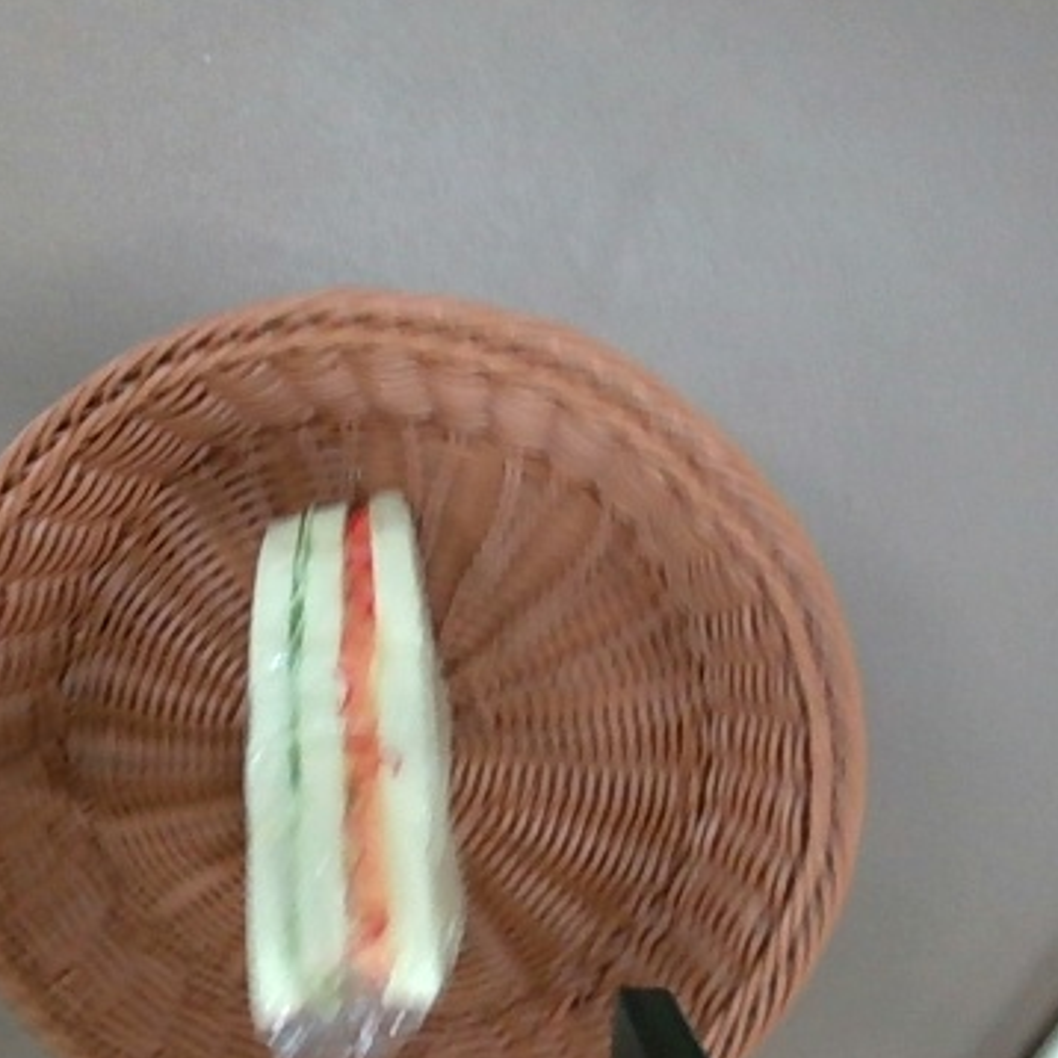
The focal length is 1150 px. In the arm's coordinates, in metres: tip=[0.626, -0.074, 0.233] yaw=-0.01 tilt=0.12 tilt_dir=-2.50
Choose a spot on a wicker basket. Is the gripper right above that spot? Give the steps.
Wicker basket: at (716, 678)
Where the gripper would land: (375, 694)
Offset right in the picture ~ 0.104 m
Offset up in the picture ~ -0.013 m
Picture right, in the arm's axes = (cos(yaw), sin(yaw)) = (cos(-0.01), sin(-0.01)) = (1.000, -0.010)
Picture up, in the arm's axes = (-sin(yaw), cos(yaw)) = (0.010, 1.000)
Move = offset right * picture right + offset up * picture up = 0.104 * (1.000, -0.010) + (-0.013) * (0.010, 1.000) = (0.104, -0.014) m
Target = tip + move = (0.626, -0.074) + (0.104, -0.014) = (0.730, -0.088) m
Length of the move = sqrt(0.104**2 + (-0.014)**2) = 0.105 m
Lined up (within 0.02 m)? 0.105 >= 0.02, so no
